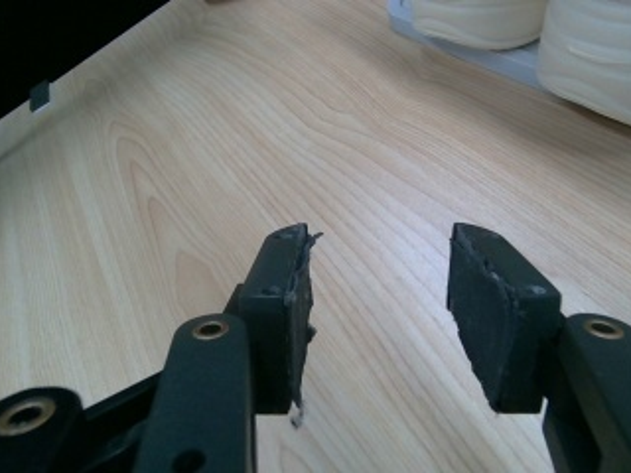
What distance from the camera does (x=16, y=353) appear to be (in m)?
0.260

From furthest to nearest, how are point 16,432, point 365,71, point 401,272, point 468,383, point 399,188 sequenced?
point 365,71, point 399,188, point 401,272, point 468,383, point 16,432

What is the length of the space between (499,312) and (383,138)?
7.16 inches

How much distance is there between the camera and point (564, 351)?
0.066 meters

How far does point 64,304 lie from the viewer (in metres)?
0.268

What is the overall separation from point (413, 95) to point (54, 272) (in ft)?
0.830

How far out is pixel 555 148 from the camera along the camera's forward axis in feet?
0.644

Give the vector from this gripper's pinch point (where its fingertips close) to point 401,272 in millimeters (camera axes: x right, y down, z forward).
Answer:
(22, 10, 82)

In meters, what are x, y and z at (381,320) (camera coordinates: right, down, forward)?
(0.029, 0.036, 0.185)

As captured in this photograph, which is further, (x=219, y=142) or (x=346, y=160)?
(x=219, y=142)

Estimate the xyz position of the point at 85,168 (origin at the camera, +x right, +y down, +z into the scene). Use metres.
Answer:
(-0.176, -0.052, 0.342)

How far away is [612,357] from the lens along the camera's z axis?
5.9 cm

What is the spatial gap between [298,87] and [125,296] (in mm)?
174

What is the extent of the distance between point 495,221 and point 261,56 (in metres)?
0.234

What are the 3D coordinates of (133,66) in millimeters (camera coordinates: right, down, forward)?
(-168, -158, 408)

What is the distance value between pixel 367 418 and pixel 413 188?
0.112 metres

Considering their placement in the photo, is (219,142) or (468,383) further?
(219,142)

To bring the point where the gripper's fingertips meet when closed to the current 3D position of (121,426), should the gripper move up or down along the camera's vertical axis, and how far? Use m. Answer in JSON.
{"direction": "down", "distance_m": 0.022}

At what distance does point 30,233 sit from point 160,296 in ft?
0.487

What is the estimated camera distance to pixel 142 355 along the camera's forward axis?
0.735ft

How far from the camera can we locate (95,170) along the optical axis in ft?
1.096

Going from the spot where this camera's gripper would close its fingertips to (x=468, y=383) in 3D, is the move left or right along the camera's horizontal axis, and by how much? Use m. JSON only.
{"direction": "right", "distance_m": 0.041}

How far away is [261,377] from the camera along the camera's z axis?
0.076 metres

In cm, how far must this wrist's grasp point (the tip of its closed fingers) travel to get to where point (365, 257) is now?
9.3

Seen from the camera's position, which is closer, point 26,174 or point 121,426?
point 121,426

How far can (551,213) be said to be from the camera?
18.0 centimetres

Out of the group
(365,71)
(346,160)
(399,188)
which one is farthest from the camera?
(365,71)
